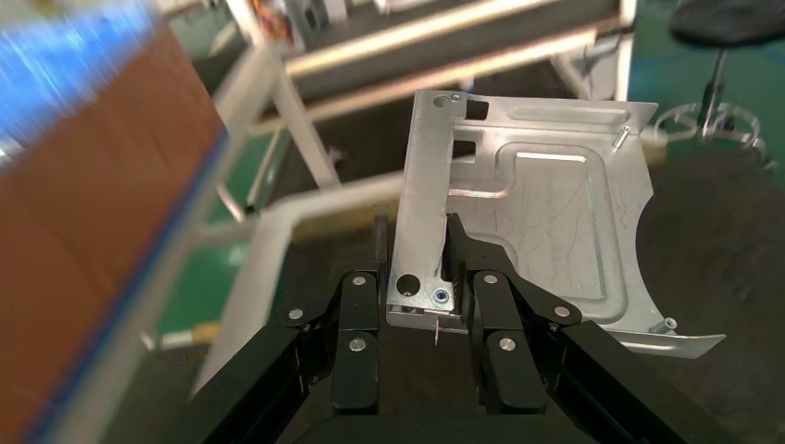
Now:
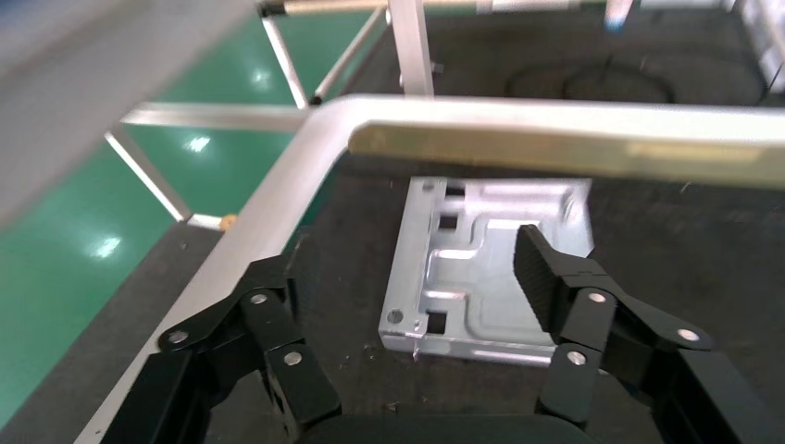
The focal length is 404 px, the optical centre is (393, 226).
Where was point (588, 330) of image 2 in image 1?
on the gripper
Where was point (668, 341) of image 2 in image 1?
on the gripper
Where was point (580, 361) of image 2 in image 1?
on the gripper
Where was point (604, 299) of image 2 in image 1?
on the gripper
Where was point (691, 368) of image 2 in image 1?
on the gripper
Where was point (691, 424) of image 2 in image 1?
on the gripper
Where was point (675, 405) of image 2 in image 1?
on the gripper
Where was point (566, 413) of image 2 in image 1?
on the gripper
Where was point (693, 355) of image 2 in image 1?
on the gripper
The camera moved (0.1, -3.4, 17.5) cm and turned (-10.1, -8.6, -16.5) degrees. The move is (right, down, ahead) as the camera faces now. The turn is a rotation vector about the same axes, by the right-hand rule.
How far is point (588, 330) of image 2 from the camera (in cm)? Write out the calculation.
Same point in image 1: it moves with the camera, so can't triangulate
Estimated depth ≈ 9.8 cm
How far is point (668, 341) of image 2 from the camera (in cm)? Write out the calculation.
Same point in image 1: it moves with the camera, so can't triangulate
Estimated depth ≈ 9.6 cm
